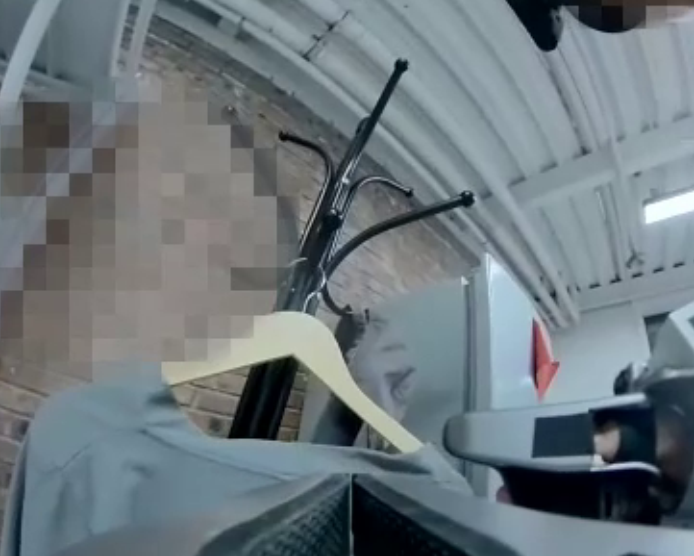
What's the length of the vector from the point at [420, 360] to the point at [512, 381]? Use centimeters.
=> 18.1cm.
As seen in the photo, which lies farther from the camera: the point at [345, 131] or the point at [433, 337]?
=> The point at [345, 131].
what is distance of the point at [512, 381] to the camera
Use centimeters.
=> 46.4cm.
